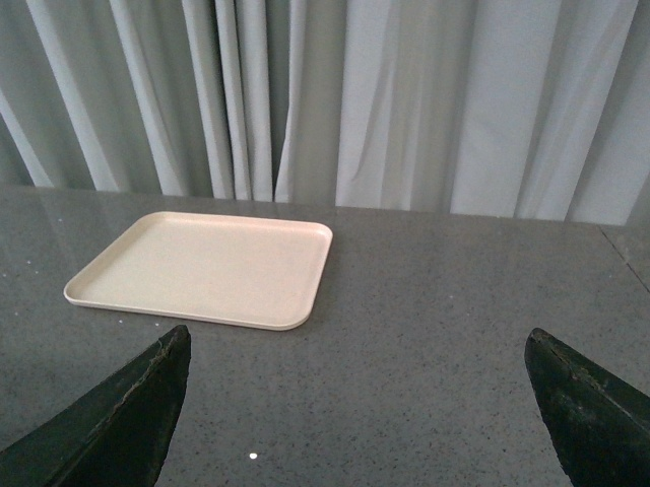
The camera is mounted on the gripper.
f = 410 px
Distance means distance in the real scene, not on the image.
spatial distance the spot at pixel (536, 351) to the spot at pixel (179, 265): 516 mm
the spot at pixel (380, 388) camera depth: 379 mm
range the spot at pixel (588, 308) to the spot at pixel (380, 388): 279 mm
